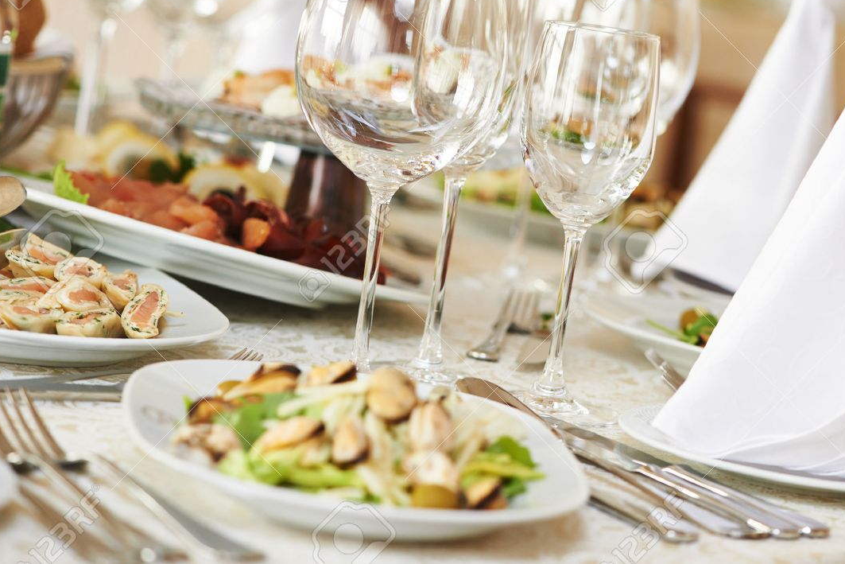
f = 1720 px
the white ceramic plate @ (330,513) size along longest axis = 17.7 cm.
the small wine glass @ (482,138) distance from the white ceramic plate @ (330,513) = 24.1 cm.
